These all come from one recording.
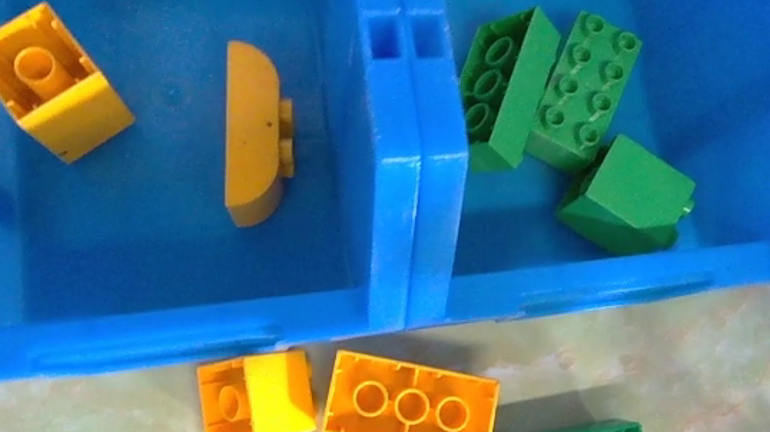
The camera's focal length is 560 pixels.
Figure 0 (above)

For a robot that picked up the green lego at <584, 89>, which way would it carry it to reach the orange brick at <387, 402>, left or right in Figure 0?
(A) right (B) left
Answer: B
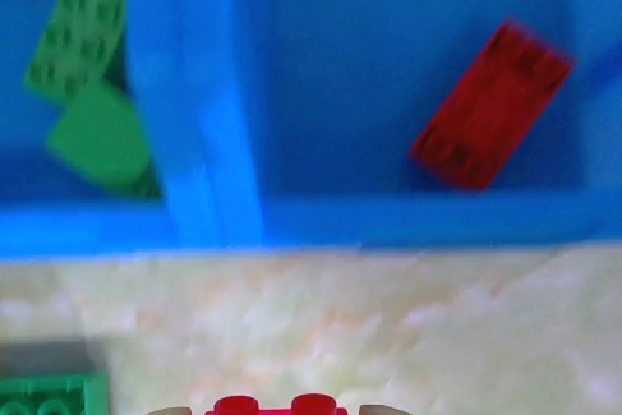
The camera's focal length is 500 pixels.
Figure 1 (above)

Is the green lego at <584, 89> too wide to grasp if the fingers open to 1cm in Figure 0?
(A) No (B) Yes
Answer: B
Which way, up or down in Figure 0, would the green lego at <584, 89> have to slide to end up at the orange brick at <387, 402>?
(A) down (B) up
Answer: A
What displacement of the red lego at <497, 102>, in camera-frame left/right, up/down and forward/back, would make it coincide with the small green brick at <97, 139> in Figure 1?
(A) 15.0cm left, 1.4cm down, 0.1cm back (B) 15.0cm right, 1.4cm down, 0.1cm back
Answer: A
